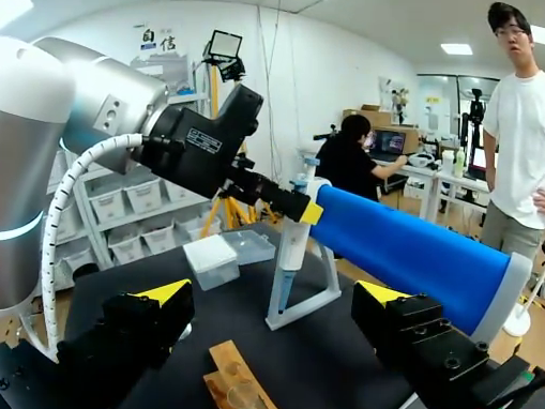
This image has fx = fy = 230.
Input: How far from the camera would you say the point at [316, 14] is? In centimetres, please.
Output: From the lens, the point at [316, 14] is about 224.9 centimetres away.
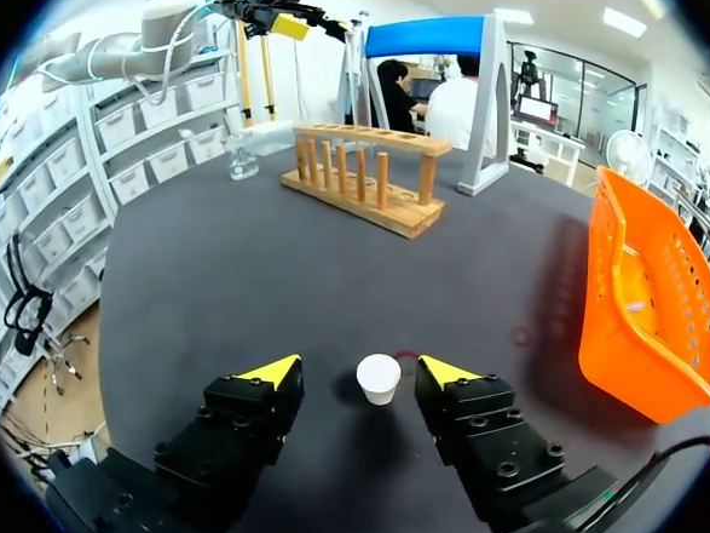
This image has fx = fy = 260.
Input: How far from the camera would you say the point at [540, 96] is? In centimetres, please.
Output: From the lens, the point at [540, 96] is about 186.1 centimetres away.
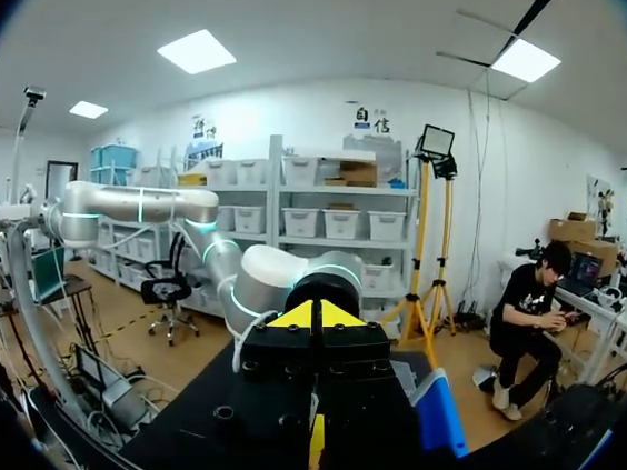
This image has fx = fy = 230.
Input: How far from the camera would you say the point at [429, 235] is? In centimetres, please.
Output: From the lens, the point at [429, 235] is about 213.4 centimetres away.
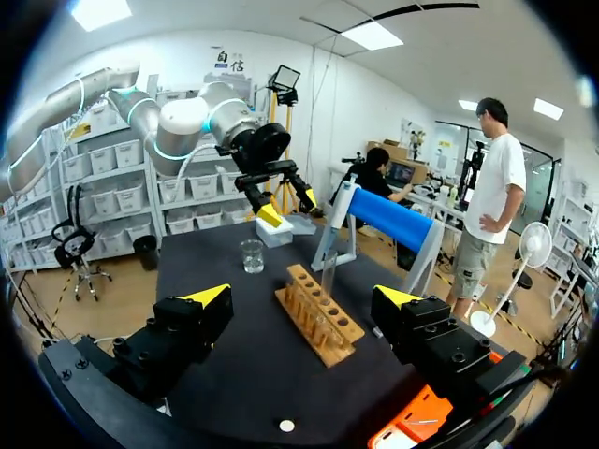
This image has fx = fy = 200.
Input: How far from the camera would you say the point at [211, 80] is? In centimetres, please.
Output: From the lens, the point at [211, 80] is about 170.2 centimetres away.
